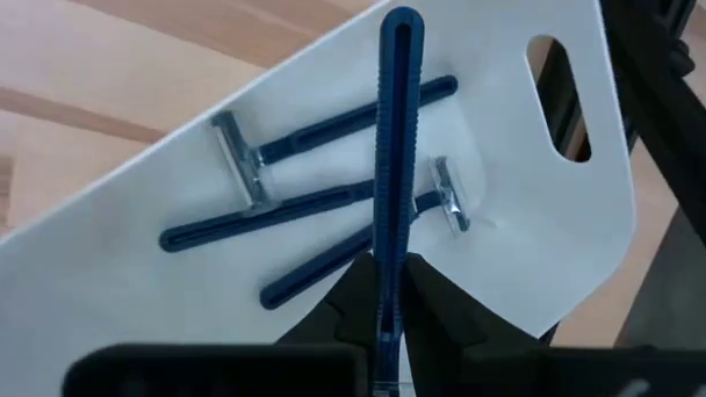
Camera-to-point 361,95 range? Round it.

18 cm.

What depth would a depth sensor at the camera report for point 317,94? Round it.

17 cm.

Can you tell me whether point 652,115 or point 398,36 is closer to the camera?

Point 398,36.

